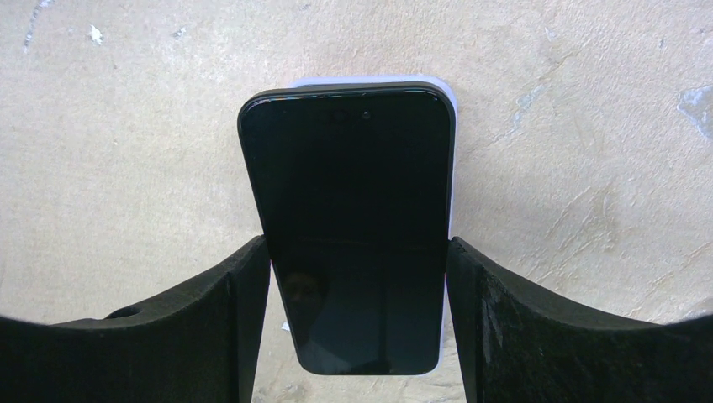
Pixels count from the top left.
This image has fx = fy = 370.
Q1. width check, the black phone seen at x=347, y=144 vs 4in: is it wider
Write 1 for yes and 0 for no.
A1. 0

